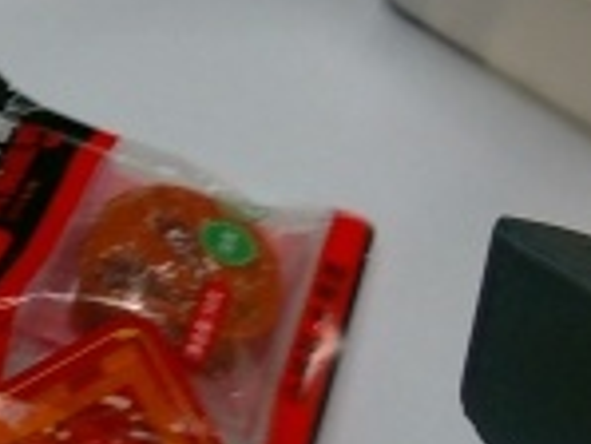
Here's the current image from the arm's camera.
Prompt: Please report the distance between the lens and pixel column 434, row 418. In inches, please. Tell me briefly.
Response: 10.2 inches or so.

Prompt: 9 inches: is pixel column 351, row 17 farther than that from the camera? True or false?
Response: True.

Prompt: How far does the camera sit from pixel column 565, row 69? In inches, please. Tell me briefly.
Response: Roughly 13.9 inches from the viewpoint.

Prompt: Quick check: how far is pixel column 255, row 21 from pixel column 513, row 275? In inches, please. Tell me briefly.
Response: Estimated: 11.7 inches.

